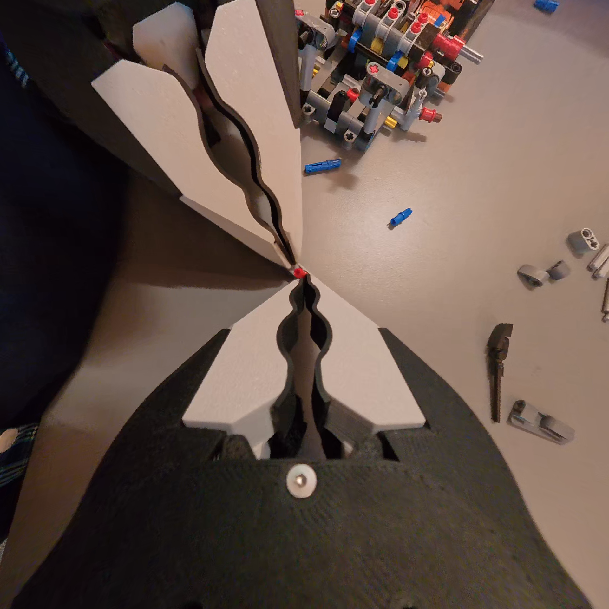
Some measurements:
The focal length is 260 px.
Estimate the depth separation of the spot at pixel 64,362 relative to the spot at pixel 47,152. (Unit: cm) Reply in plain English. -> That's about 2.2 centimetres.
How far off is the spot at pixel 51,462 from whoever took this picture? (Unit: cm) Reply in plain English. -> 14.3 centimetres, roughly.
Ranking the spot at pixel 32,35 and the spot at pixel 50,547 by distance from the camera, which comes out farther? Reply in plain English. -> It's the spot at pixel 50,547.
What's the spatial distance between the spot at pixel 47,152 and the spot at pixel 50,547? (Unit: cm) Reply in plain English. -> About 20.3 centimetres apart.
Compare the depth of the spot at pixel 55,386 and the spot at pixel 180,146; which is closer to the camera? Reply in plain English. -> The spot at pixel 180,146, it seems.
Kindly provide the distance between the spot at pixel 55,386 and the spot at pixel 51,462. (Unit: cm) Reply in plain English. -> My estimate is 4.1 centimetres.
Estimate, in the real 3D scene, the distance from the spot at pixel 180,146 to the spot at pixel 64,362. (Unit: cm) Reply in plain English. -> It's about 13.3 centimetres.
